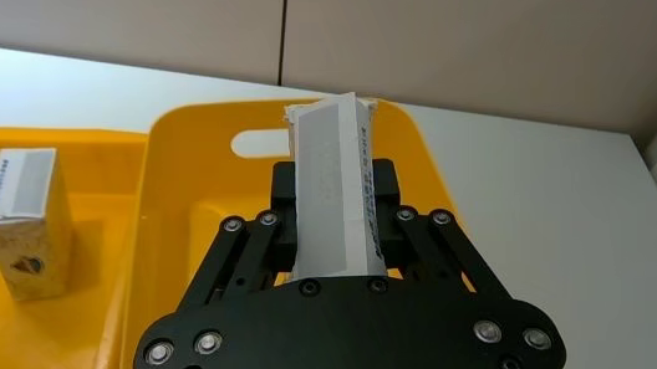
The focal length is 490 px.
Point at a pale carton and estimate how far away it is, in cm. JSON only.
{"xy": [331, 179], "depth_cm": 15.3}
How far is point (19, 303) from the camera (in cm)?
34.5
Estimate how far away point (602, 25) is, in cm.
49.2
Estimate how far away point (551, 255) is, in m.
0.452
